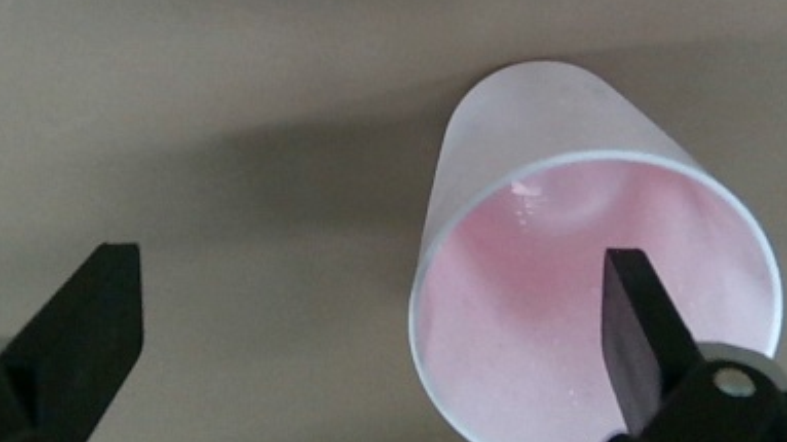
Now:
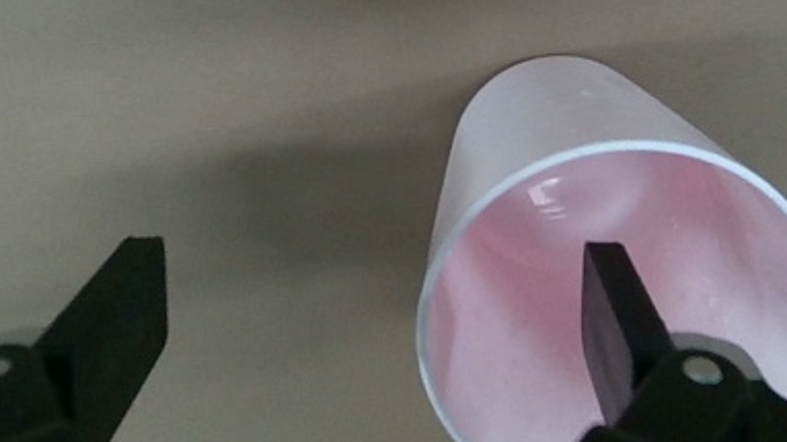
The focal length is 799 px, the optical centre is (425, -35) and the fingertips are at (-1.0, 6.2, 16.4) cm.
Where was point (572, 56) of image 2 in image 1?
[557, 61]
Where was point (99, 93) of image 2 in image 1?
[100, 78]
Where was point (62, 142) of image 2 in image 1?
[65, 126]
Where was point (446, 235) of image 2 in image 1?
[437, 232]
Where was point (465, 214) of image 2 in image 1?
[454, 214]
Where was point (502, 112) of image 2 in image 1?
[490, 116]
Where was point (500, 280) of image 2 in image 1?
[488, 268]
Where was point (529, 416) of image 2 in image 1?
[512, 393]
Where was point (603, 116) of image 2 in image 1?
[585, 125]
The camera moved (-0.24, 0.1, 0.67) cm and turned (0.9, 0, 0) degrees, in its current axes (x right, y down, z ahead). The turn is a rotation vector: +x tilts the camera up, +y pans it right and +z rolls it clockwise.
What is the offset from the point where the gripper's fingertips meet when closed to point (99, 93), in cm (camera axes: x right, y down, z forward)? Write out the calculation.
Same point in image 1: (100, 78)
Lens distortion: small
Without the rotation = (100, 78) rotated by (-0.9, 0, 0) degrees = (99, 91)
Parallax in y = 91 - 93 = -2 px, too small to triangulate
Estimated depth ≈ 21.7 cm
Right of the camera = (x - centre x) × depth / focal length = (99 - 425) × 21.7 / 799 = -8.9 cm
Down from the camera = (y - centre y) × depth / focal length = (93 - (-35)) × 21.7 / 799 = 3.5 cm
From the fingertips = (right, down, depth) - fingertips = (-8.9, 3.5, 21.7) - (-1.0, 6.2, 16.4) = (-7.9, -2.7, 5.3) cm
Would closing now pinch that exact spot? no
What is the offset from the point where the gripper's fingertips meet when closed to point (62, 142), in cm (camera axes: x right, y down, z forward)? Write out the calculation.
Same point in image 1: (65, 126)
Lens distortion: small
Without the rotation = (65, 126) rotated by (-0.9, 0, 0) degrees = (64, 139)
Parallax in y = 139 - 142 = -3 px, too small to triangulate
Estimated depth ≈ 21.9 cm
Right of the camera = (x - centre x) × depth / focal length = (62 - 425) × 21.9 / 799 = -9.9 cm
Down from the camera = (y - centre y) × depth / focal length = (142 - (-35)) × 21.9 / 799 = 4.9 cm
From the fingertips = (right, down, depth) - fingertips = (-9.9, 4.9, 21.9) - (-1.0, 6.2, 16.4) = (-8.9, -1.3, 5.5) cm
Would closing now pinch that exact spot? no
